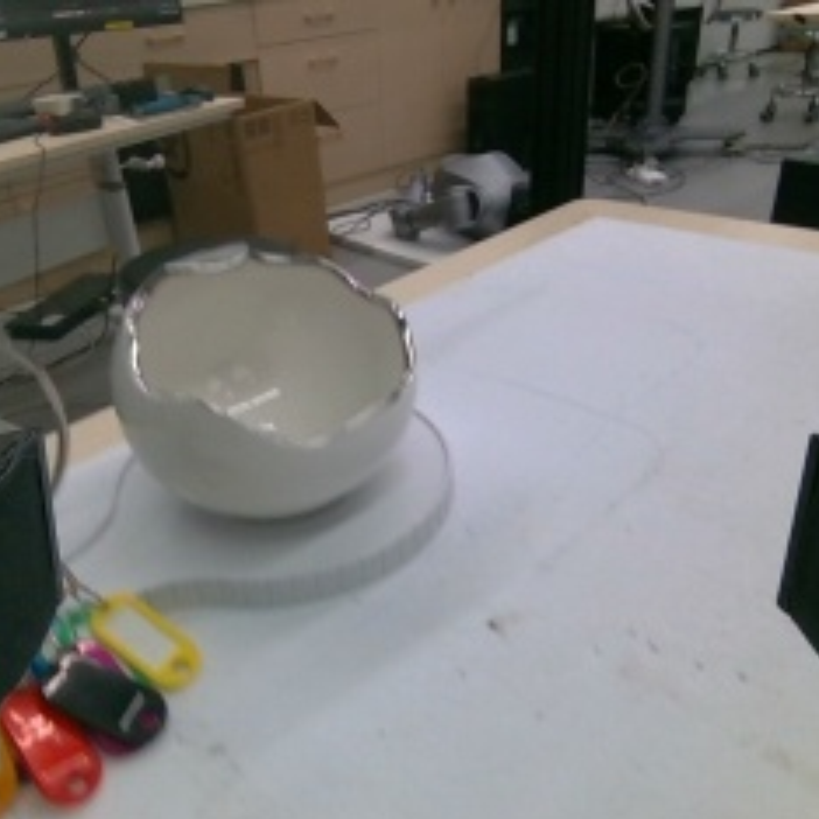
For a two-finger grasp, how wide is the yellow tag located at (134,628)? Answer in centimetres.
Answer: 2.3
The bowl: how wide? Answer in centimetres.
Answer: 12.8
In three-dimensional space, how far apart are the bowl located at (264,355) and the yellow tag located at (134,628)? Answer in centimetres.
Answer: 15.1
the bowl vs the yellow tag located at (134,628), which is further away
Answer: bowl
